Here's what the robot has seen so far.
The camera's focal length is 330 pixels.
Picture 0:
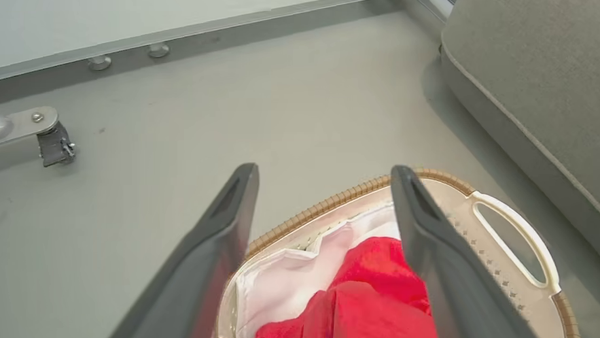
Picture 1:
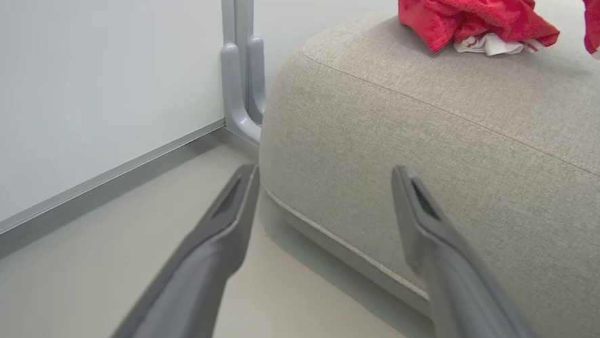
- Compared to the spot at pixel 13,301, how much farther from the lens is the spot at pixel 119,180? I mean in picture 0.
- The gap is 8.7 centimeters.
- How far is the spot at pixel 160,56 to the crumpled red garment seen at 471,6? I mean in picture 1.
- Just about 42.4 centimeters.
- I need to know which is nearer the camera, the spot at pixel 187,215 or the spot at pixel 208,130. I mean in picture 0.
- It looks like the spot at pixel 187,215 is nearer.
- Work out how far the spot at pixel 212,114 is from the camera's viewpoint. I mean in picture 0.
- That's 53.1 centimeters.
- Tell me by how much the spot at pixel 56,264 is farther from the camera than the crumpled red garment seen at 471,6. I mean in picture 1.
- The spot at pixel 56,264 is farther by 16.5 centimeters.
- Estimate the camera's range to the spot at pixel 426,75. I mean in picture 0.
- About 61.7 centimeters from the camera.
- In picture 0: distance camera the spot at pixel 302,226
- It's roughly 30.8 centimeters from the lens.
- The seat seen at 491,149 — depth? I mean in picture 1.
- Depth: 28.6 centimeters.
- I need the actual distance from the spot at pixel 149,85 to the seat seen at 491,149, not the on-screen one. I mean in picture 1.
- It's about 47.2 centimeters.
